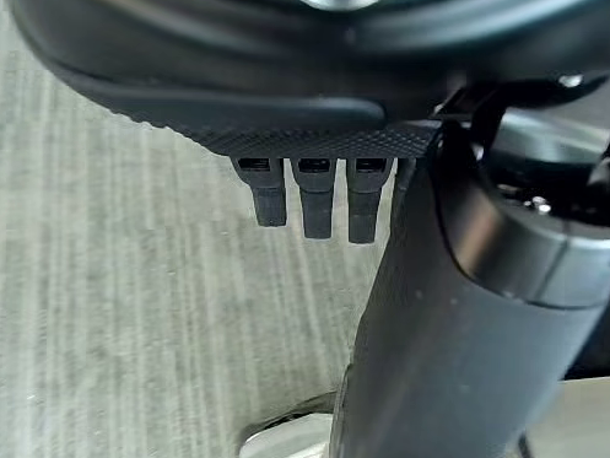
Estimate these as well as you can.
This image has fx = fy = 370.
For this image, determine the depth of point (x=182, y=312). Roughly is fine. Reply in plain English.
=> Around 593 mm.
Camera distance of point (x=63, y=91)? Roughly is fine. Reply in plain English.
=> Approximately 715 mm.
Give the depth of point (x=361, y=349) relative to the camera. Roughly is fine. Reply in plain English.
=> 80 mm, roughly.
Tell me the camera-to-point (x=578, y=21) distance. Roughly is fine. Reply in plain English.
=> It's about 39 mm away.
